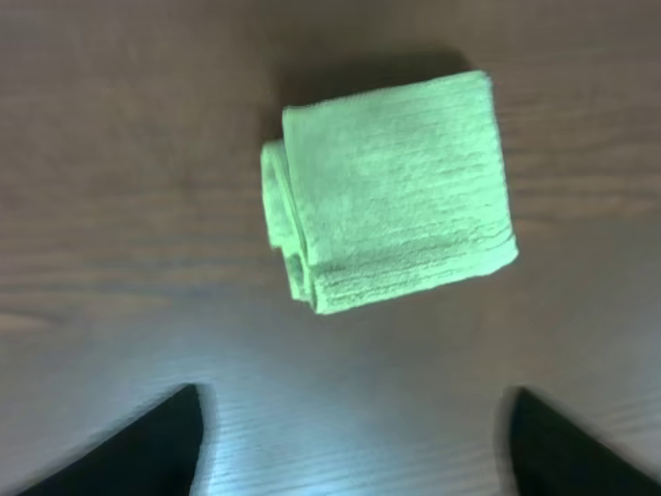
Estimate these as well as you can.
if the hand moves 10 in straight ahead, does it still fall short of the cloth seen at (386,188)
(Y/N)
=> N
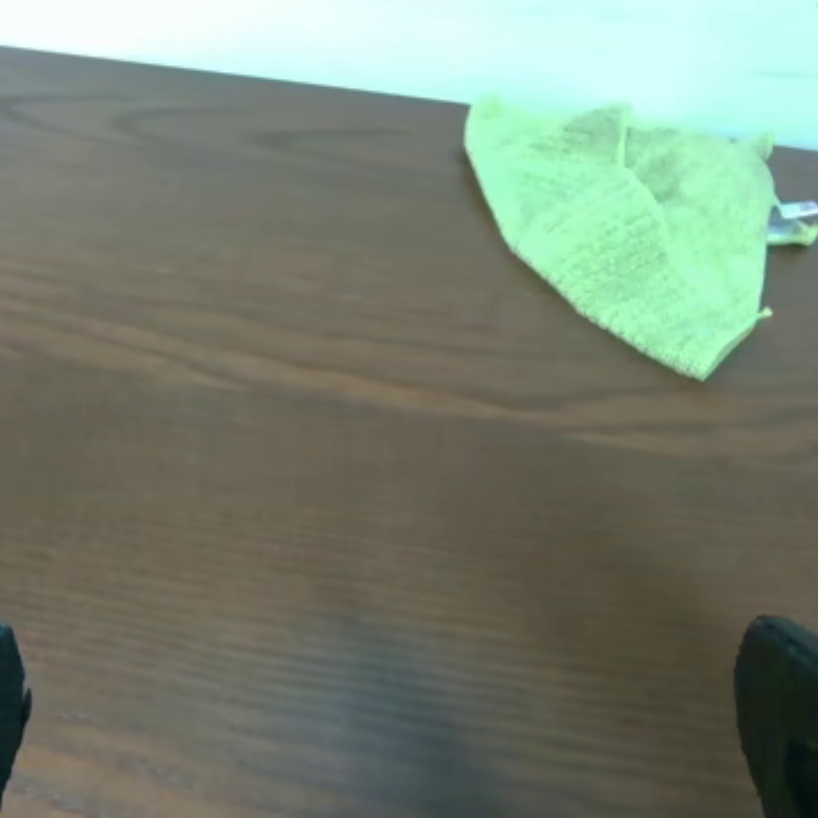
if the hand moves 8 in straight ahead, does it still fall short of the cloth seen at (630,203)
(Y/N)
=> Y
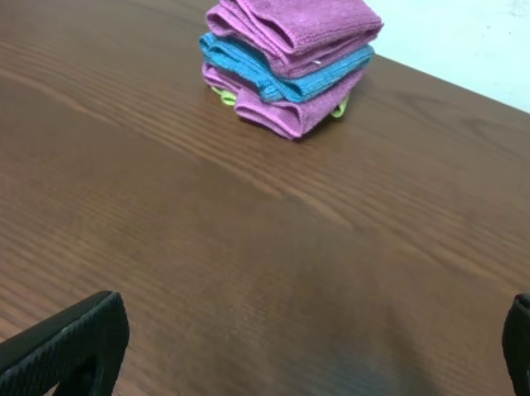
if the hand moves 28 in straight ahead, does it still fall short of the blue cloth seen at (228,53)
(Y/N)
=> N
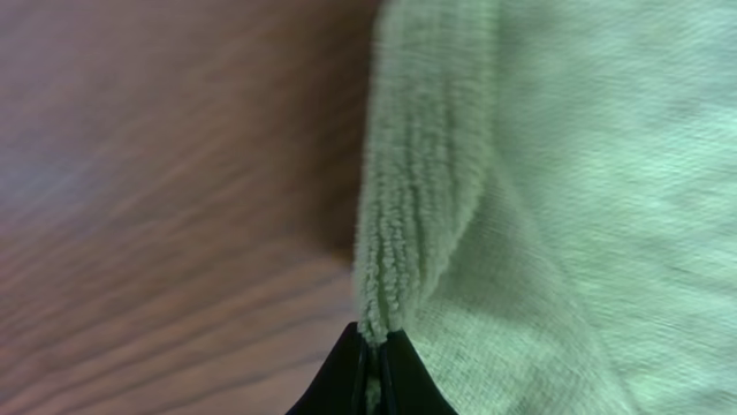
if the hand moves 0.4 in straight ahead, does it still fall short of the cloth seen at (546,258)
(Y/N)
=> Y
